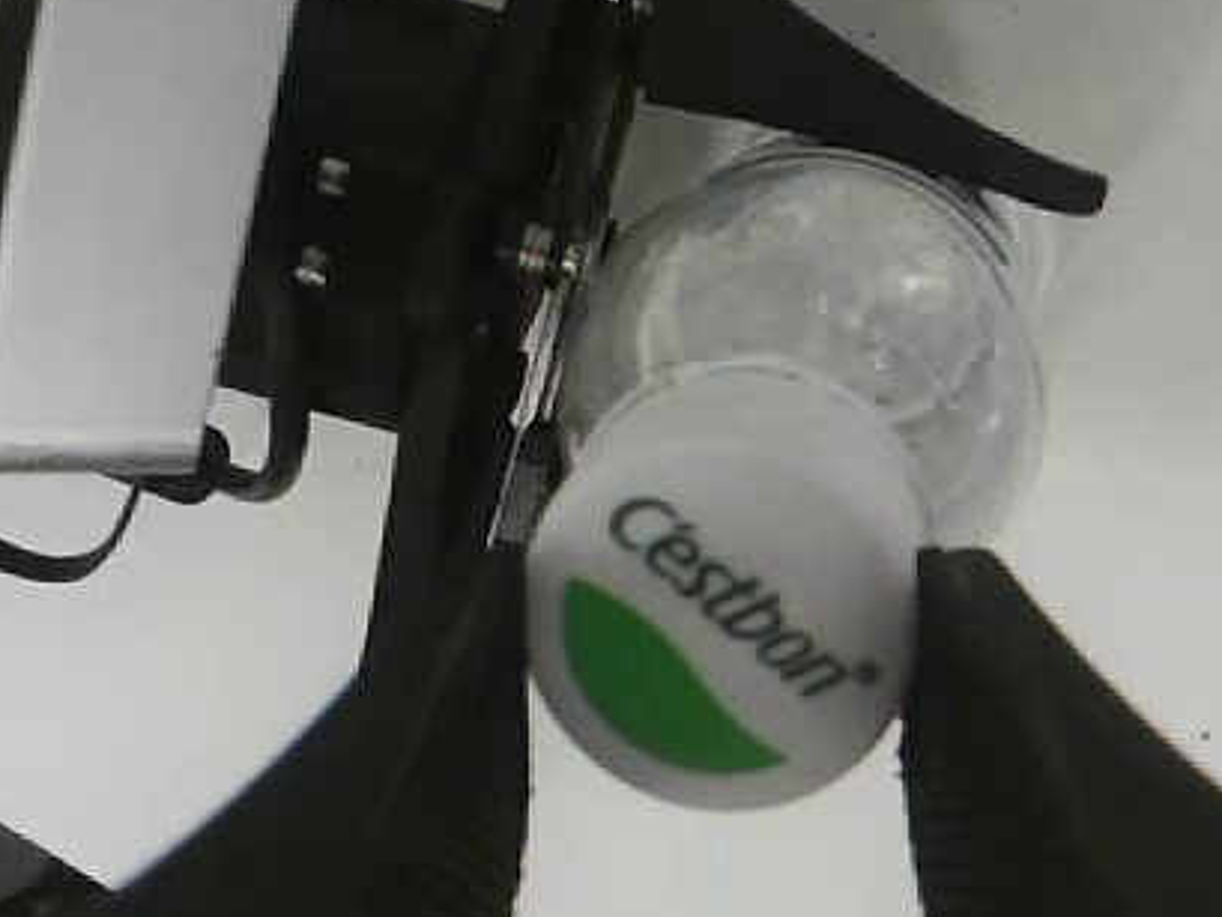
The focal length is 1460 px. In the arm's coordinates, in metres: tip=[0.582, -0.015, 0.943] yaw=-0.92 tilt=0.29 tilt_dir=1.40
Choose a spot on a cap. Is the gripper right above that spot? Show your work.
Cap: at (724, 622)
Going straight down, the gripper lands at: (724, 661)
Error right in the image ≈ 0.001 m
Error up in the image ≈ 0.007 m
Image right, in the arm's axes = (cos(yaw), sin(yaw)) = (cos(-0.92), sin(-0.92)) = (0.606, -0.796)
Image up, in the arm's axes = (-sin(yaw), cos(yaw)) = (0.796, 0.606)
Move = error right × image right + error up × image up = 0.001 × (0.606, -0.796) + 0.007 × (0.796, 0.606) = (0.006, 0.003) m
New position = tip + move = (0.582, -0.015) + (0.006, 0.003) = (0.588, -0.012) m
Length of the move = √(0.006² + 0.003²) = 0.007 m
Lined up (within 0.02 m)? 0.007 < 0.02, so yes
